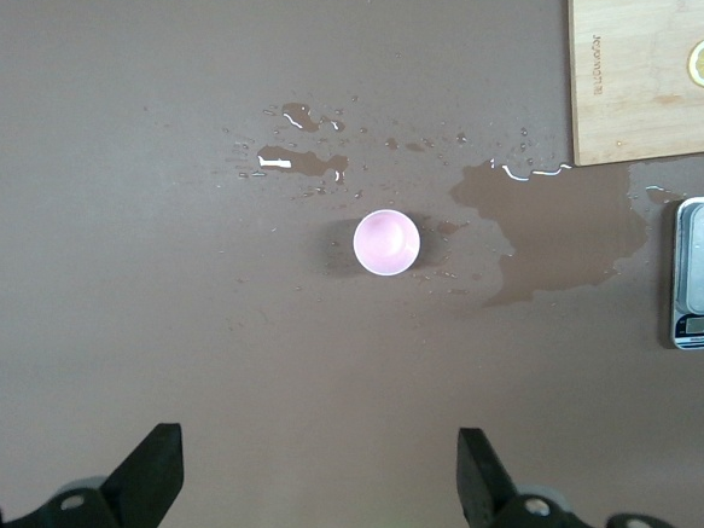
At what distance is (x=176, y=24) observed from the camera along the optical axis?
0.593 meters

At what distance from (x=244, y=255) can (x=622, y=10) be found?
1.842ft

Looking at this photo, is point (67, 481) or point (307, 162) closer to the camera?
point (307, 162)

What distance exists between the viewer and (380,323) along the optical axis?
646 mm

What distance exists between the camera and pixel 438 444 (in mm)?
671

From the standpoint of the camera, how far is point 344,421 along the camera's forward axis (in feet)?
2.189

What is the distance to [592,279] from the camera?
24.95 inches

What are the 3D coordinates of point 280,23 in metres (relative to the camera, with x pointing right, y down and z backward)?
(-0.089, -0.301, -0.592)

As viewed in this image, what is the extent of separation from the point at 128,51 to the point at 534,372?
69.0cm

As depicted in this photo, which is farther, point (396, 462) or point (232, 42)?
point (396, 462)

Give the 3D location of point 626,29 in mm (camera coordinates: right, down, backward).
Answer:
(334, -285, -575)

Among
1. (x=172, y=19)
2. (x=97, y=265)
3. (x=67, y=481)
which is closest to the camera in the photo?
(x=172, y=19)

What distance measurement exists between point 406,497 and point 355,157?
495 millimetres

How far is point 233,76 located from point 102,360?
0.432 meters

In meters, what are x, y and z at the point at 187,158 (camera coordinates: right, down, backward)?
(-0.216, -0.138, -0.616)

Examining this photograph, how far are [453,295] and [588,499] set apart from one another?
1.231ft

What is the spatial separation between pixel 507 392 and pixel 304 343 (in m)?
0.295

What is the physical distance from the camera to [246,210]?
626mm

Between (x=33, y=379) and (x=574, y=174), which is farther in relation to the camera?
(x=33, y=379)

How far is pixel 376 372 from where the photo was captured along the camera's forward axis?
656 mm

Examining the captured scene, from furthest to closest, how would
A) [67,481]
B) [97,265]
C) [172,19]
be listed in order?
[67,481] > [97,265] > [172,19]

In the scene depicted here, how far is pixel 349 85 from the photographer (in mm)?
601

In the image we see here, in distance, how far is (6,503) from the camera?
2.269 ft
